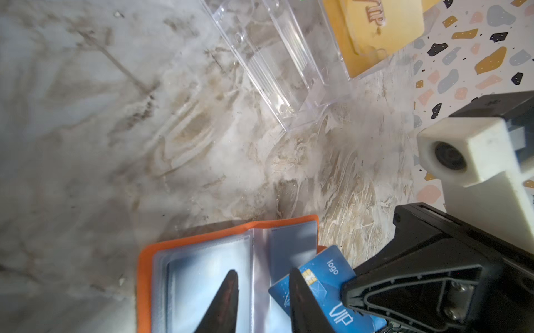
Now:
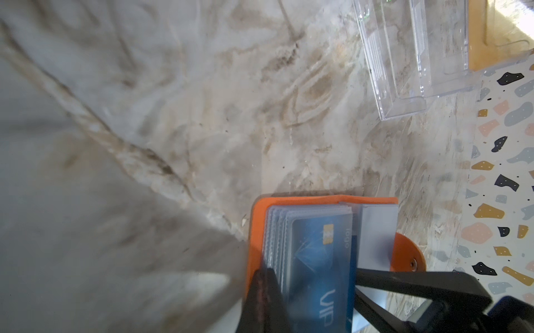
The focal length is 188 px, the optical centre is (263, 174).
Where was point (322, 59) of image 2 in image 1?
[192, 100]
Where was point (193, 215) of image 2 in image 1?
[48, 298]
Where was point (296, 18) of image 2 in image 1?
[143, 72]
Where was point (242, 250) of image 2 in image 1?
[126, 307]
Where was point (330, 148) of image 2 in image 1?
[223, 178]
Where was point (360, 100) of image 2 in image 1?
[253, 121]
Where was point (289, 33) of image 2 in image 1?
[138, 88]
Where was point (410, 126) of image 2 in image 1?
[328, 124]
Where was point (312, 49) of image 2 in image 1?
[174, 94]
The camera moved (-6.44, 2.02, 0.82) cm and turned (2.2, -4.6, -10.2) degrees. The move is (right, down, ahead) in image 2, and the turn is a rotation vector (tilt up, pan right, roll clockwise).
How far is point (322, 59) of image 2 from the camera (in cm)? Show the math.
Match in image 1: (192, 100)
Lens distortion: small, but non-square pixels can throw off triangulation
Depth ~ 11.6 cm
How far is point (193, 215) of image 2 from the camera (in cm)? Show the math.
Match in image 1: (48, 298)
Lens distortion: small, but non-square pixels can throw off triangulation
Depth ~ 7.8 cm
